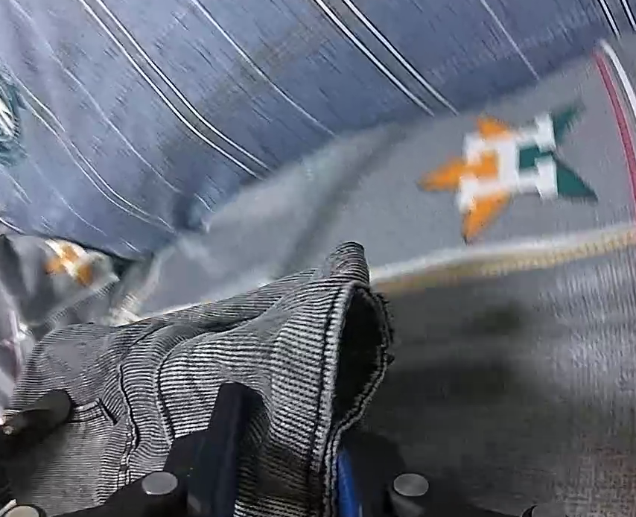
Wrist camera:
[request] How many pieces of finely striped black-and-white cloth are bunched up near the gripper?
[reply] One
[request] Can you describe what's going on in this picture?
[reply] A bunched-up piece of dark, finely striped cloth is at the gripper, above a grey fabric surface decorated with star shapes. Behind it is a blue fabric with pale stripes. Dark gripper parts show along the bottom edge.
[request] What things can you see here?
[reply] Striped grey cloth, blue striped fabric, grey star-patterned fabric, black gripper parts
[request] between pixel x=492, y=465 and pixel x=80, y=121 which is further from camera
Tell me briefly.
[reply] Pixel x=80, y=121 sits farther back.
